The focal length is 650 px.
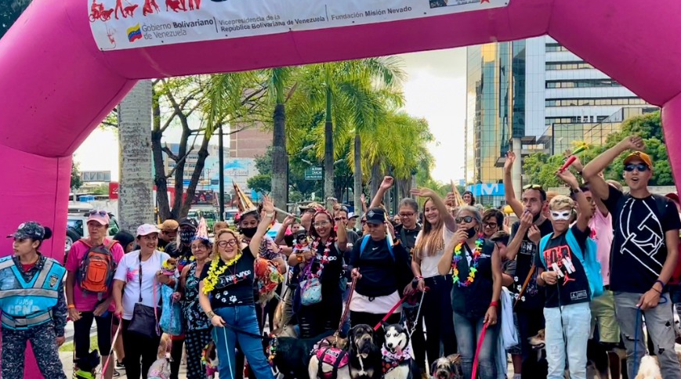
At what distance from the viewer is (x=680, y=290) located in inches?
228

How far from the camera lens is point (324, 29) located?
18.0 feet

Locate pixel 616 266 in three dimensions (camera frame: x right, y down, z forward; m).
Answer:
(2.16, 0.60, 5.02)

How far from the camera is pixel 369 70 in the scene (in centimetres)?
2144

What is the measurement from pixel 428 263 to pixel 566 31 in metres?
2.47

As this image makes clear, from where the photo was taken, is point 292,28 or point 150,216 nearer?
point 292,28

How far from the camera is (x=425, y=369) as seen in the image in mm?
6838

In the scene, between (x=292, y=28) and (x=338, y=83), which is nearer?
(x=292, y=28)

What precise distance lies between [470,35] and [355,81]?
16.5m

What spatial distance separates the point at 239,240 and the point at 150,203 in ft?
13.6

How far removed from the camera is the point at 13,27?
20.5 ft

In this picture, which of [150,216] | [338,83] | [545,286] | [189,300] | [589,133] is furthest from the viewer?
[589,133]

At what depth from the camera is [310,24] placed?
5476mm

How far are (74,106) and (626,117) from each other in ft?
229

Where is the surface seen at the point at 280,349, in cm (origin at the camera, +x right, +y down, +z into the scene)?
(-57, 152, 618)

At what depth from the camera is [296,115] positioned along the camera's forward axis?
883 inches

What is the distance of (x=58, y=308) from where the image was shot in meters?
5.55

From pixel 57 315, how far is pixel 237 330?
1510 millimetres

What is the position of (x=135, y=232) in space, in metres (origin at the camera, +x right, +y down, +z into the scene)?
(-2.97, 0.63, 9.58)

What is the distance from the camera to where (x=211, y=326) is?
21.5 feet

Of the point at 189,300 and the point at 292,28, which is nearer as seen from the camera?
the point at 292,28

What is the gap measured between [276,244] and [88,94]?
278 cm

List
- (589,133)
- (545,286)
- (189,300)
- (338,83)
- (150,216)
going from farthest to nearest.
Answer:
(589,133), (338,83), (150,216), (189,300), (545,286)
